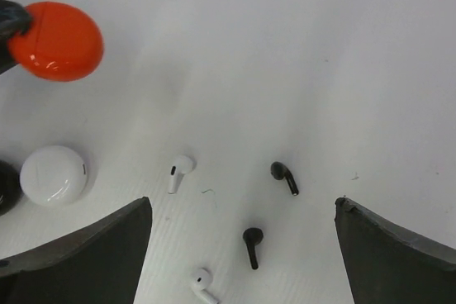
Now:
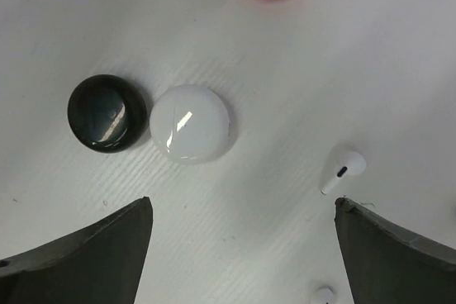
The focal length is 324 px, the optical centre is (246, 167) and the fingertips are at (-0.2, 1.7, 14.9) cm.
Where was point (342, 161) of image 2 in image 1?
[172, 163]
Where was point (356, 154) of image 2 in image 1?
[180, 155]
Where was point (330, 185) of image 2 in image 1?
[171, 184]
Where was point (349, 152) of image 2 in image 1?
[175, 156]
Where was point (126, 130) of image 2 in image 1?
[3, 194]
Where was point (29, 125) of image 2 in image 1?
out of view
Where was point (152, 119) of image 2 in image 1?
[21, 179]
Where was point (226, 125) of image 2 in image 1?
[80, 165]
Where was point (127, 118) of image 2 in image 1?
[1, 185]
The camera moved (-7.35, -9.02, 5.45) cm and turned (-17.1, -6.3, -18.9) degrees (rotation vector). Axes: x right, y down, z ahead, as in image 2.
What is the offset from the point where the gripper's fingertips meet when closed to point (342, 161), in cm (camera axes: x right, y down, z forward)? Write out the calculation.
Same point in image 1: (172, 163)
Lens distortion: small
Without the rotation = (172, 163) rotated by (17.1, 6.3, 18.9) degrees = (227, 46)
Disparity in x = 227 - 342 = -115 px
Pixels from centre = 227 - 246 = -19 px
Depth = (focal length * move right - pixels from centre * move ahead) / disparity = (324 * (-7.35) - (-19) * 5.45) / (-115) = (-2381.4 - (-103.55)) / (-115) = -2277.85 / (-115) = 19.8 cm
Right of the camera = (x - centre x) * depth / focal length = (342 - 246) * 19.8 / 324 = 5.9 cm
Down from the camera = (y - centre y) * depth / focal length = (161 - 167) * 19.8 / 324 = -0.4 cm
Offset = (right, down, depth) - fingertips = (5.9, -0.4, 19.8) - (-0.2, 1.7, 14.9) = (6.1, -2.1, 4.9) cm
Between the fingers? no
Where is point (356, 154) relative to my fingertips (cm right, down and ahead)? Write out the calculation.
Same point in image 1: (180, 155)
Lens distortion: small
Without the rotation = (180, 155) rotated by (17.1, 6.3, 18.9) degrees = (237, 40)
Disparity in x = 237 - 356 = -119 px
Pixels from centre = 237 - 246 = -9 px
Depth = (focal length * move right - pixels from centre * move ahead) / disparity = (324 * (-7.35) - (-9) * 5.45) / (-119) = (-2381.4 - (-49.05)) / (-119) = -2332.35 / (-119) = 19.6 cm
Right of the camera = (x - centre x) * depth / focal length = (356 - 246) * 19.6 / 324 = 6.7 cm
Down from the camera = (y - centre y) * depth / focal length = (154 - 167) * 19.6 / 324 = -0.8 cm
Offset = (right, down, depth) - fingertips = (6.7, -0.8, 19.6) - (-0.2, 1.7, 14.9) = (6.9, -2.5, 4.7) cm
Between the fingers? no
